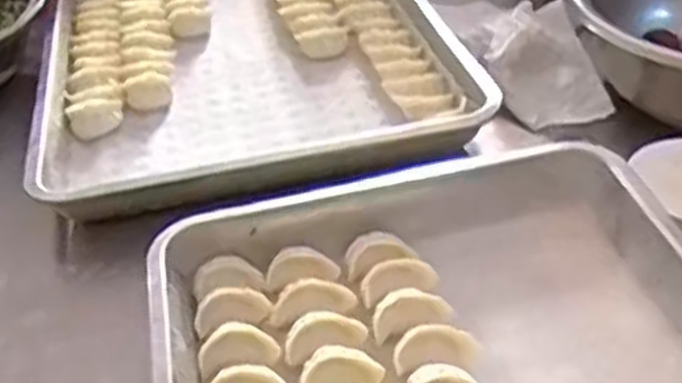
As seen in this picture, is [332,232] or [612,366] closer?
[612,366]

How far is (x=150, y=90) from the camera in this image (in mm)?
854

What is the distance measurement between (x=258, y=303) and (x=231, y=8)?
500 mm

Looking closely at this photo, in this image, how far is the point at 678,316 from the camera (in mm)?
554

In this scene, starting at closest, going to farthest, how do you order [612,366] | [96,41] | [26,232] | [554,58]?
[612,366] < [26,232] < [554,58] < [96,41]

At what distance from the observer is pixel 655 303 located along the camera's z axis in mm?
575

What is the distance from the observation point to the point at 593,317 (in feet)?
1.916

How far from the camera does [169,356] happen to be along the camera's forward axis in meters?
0.530

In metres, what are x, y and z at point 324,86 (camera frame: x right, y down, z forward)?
(-0.016, -0.103, 0.861)

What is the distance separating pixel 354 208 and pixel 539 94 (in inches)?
9.60

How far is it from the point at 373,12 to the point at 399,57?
0.117 meters

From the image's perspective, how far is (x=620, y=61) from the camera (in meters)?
0.770

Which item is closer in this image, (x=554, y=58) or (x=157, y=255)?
(x=157, y=255)

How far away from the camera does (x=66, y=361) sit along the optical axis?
2.027ft

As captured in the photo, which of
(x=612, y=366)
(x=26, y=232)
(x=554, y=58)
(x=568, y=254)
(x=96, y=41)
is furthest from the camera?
(x=96, y=41)

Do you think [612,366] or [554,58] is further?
[554,58]

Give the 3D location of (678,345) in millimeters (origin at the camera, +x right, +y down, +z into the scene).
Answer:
(206, 94, 553)

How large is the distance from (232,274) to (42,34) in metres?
0.464

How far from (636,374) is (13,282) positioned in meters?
0.446

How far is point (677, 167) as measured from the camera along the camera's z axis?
0.647 m

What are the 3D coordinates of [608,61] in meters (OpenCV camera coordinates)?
(0.234, -0.114, 0.782)

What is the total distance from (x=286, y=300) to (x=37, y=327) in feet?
0.620

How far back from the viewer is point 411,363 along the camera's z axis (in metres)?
0.554
